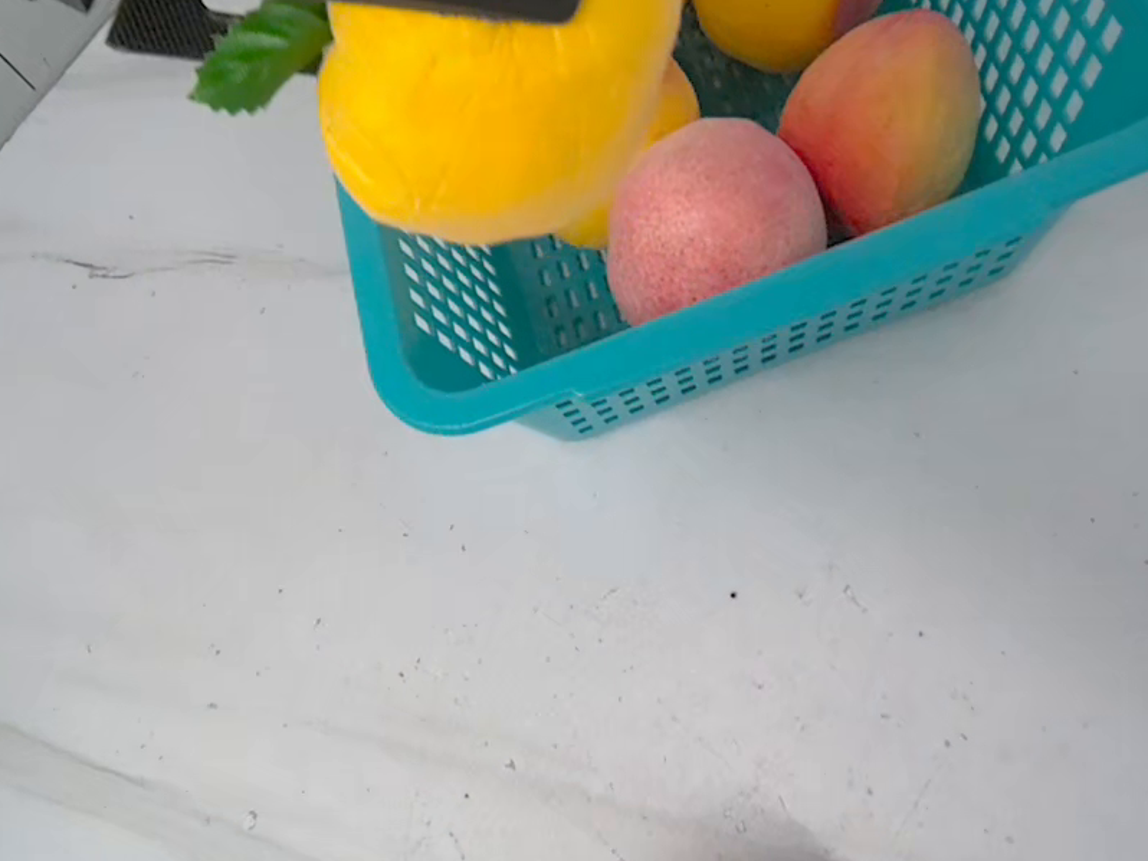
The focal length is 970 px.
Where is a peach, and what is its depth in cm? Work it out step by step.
Location: (718, 213)
Endpoints: (608, 248), (805, 167)
Size in pixels = √((805 − 608)² + (248 − 167)²) = 213 px
Real size ≈ 7.1 cm
Depth = focal length × real size ÷ size in pixels = 970 × 7.1 ÷ 213 = 32.3 cm
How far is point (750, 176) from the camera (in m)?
0.324
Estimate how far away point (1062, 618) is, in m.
0.321
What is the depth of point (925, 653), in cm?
33.0
